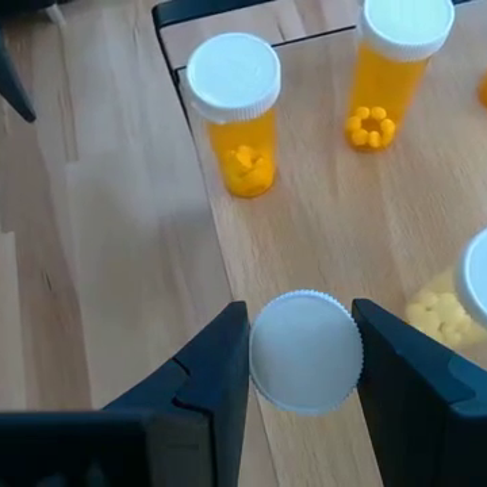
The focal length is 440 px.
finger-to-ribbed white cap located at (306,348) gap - 1.5 cm.
